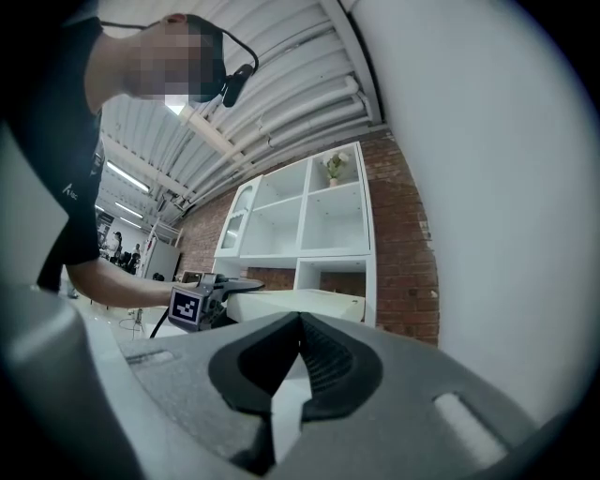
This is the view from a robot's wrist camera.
### What is the depth value of the point at (x=244, y=313)?
(A) 0.42 m
(B) 0.75 m
(C) 0.24 m
C

### How much is the distance from the point at (x=301, y=141) to the point at (x=308, y=129)?
(A) 0.18 m
(B) 0.32 m
A

### Which is nearer to the camera, would you say: the point at (x=308, y=129) or the point at (x=352, y=166)?
(A) the point at (x=308, y=129)
(B) the point at (x=352, y=166)
B

### what is distance of the point at (x=211, y=206) to the camera
(A) 1.49 m
(B) 2.55 m
B

### How far off is the point at (x=301, y=141) from whoever took this picture?
(A) 2.77 m
(B) 0.73 m
(C) 0.38 m
(D) 1.42 m
D

